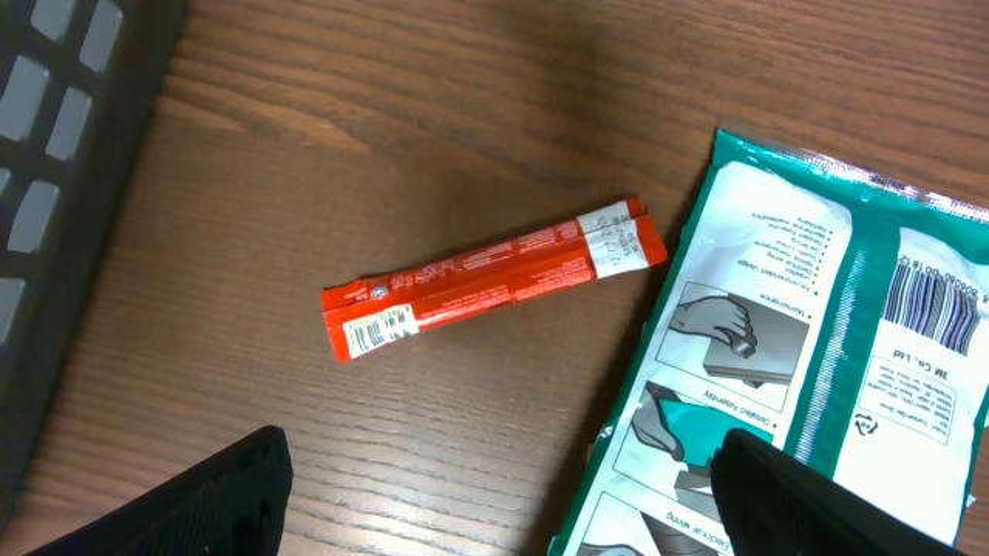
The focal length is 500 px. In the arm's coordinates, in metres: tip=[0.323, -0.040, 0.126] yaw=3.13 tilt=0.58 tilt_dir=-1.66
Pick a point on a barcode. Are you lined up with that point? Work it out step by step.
Barcode: at (932, 303)
Spot straight below the gripper: (480, 387)
Error right in the picture ≈ 0.184 m
Error up in the picture ≈ 0.037 m
Picture right, in the arm's axes = (cos(yaw), sin(yaw)) = (cos(3.13), sin(3.13)) = (-1.000, 0.012)
Picture up, in the arm's axes = (-sin(yaw), cos(yaw)) = (-0.012, -1.000)
Move = error right · picture right + error up · picture up = 0.184 · (-1.000, 0.012) + 0.037 · (-0.012, -1.000) = (-0.184, -0.035) m
New position = tip + move = (0.323, -0.040) + (-0.184, -0.035) = (0.139, -0.075) m
Distance to move = √((-0.184)² + (-0.035)²) = 0.187 m
Lined up (within 0.02 m)? 0.187 ≥ 0.02, so no
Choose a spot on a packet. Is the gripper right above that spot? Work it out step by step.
Packet: at (399, 303)
Spot straight below the gripper: (480, 387)
Error right in the picture ≈ -0.036 m
Error up in the picture ≈ 0.038 m
Picture right, in the arm's axes = (cos(yaw), sin(yaw)) = (cos(3.13), sin(3.13)) = (-1.000, 0.012)
Picture up, in the arm's axes = (-sin(yaw), cos(yaw)) = (-0.012, -1.000)
Move = error right · picture right + error up · picture up = -0.036 · (-1.000, 0.012) + 0.038 · (-0.012, -1.000) = (0.036, -0.038) m
New position = tip + move = (0.323, -0.040) + (0.036, -0.038) = (0.359, -0.078) m
Distance to move = √(0.036² + (-0.038)²) = 0.052 m
Lined up (within 0.02 m)? 0.052 ≥ 0.02, so no
